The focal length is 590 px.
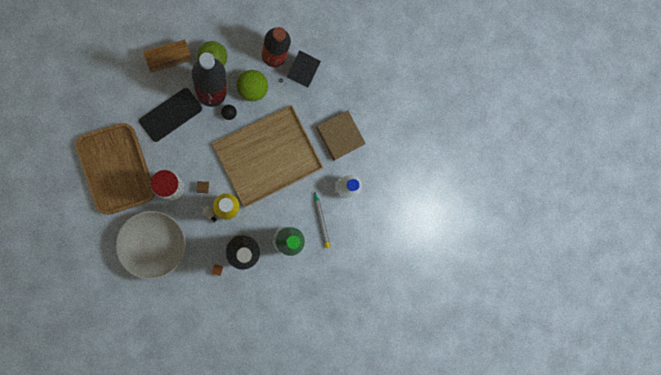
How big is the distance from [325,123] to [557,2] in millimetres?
765

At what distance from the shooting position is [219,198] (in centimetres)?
133.4

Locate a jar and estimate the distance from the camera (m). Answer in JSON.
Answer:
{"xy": [167, 185], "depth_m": 1.323}

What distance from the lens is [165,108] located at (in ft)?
4.837

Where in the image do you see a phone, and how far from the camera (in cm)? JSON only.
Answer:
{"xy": [170, 115], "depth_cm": 147.6}

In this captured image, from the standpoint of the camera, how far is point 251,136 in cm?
151.2

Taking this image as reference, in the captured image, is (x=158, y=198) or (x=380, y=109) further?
(x=380, y=109)

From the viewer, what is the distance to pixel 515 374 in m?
1.595

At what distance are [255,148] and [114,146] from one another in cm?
34.7

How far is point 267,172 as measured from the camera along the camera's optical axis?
1.513m

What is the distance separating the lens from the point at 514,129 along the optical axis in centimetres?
163.8

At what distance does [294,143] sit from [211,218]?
0.286 meters

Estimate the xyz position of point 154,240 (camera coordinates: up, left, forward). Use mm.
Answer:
(-132, 437, 1454)

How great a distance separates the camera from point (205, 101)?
1443mm

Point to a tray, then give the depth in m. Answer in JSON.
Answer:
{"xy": [267, 156], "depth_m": 1.516}

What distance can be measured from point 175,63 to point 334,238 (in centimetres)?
59.7

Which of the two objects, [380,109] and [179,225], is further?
[380,109]

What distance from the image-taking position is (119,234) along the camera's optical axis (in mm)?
1397

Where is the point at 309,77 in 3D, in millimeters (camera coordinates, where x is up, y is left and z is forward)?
(276, 53, 1488)

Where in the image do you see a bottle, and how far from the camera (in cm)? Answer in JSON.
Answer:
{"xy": [242, 252], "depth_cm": 119.7}
